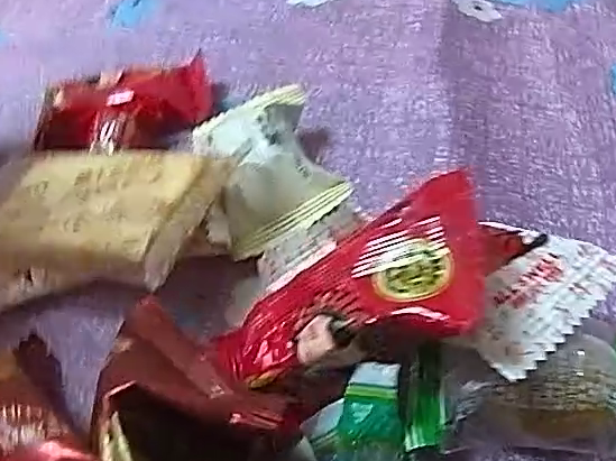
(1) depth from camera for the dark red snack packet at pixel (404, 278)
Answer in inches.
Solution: roughly 4.8 inches
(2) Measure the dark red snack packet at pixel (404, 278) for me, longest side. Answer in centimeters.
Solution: roughly 5.1 centimeters
